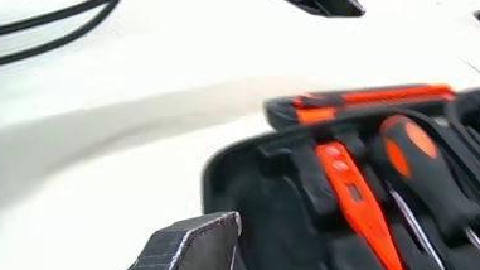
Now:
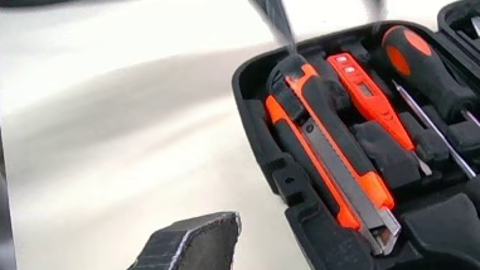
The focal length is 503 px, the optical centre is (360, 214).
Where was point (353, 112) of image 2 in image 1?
[337, 222]
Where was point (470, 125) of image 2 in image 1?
[474, 251]
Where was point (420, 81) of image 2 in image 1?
[420, 187]
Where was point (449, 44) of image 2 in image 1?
[456, 143]
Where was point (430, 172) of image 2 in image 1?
out of view
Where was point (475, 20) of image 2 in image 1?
out of view
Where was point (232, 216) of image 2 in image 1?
on the gripper
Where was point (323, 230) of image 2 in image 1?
out of view
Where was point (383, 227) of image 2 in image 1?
out of view
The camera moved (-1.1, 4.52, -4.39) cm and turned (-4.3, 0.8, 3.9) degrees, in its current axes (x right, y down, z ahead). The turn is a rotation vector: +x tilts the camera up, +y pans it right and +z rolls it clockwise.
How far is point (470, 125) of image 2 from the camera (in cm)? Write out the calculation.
Same point in image 1: (474, 251)
Lens distortion: small
Corrected for the turn = (474, 251) rotated by (4.3, -0.8, -3.9) degrees = (467, 206)
Parallax in y = 206 - 125 = 81 px
Pixels from centre = 206 - 214 = -8 px
Depth = (focal length * move down - pixels from centre * move ahead) / parallax = (503 * 4.52 - (-8) * (-4.39)) / 81 = (2273.56 - 35.12) / 81 = 2238.44 / 81 = 27.6 cm
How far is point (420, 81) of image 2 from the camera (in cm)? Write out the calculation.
Same point in image 1: (420, 187)
Lens distortion: small
Corrected for the turn = (420, 187) rotated by (4.3, -0.8, -3.9) degrees = (410, 145)
Parallax in y = 145 - 81 = 64 px
Pixels from centre = 145 - 214 = -69 px
Depth = (focal length * move down - pixels from centre * move ahead) / parallax = (503 * 4.52 - (-69) * (-4.39)) / 64 = (2273.56 - 302.91) / 64 = 1970.65 / 64 = 30.8 cm
